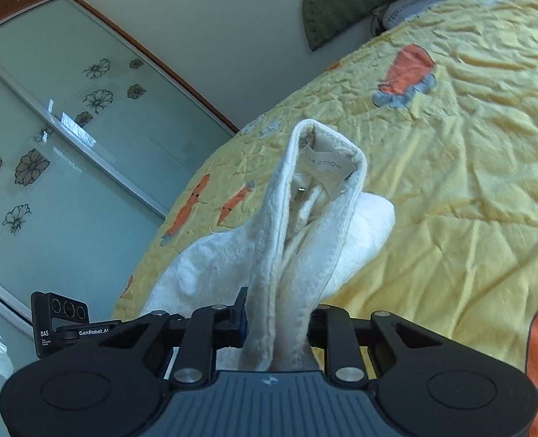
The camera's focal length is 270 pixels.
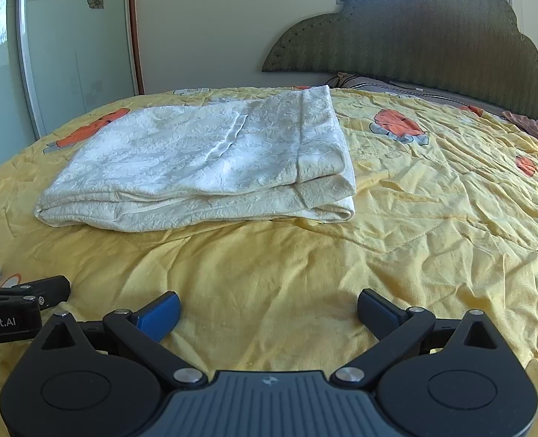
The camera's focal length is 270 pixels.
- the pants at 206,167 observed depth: 20.5 cm
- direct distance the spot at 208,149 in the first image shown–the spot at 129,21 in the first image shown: 104.4 cm
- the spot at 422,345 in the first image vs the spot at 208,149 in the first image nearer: the spot at 422,345 in the first image
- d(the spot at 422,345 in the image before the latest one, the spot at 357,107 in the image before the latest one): 36.1 cm
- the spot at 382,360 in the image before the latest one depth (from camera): 6.8 cm
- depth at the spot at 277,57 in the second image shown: 123.9 cm
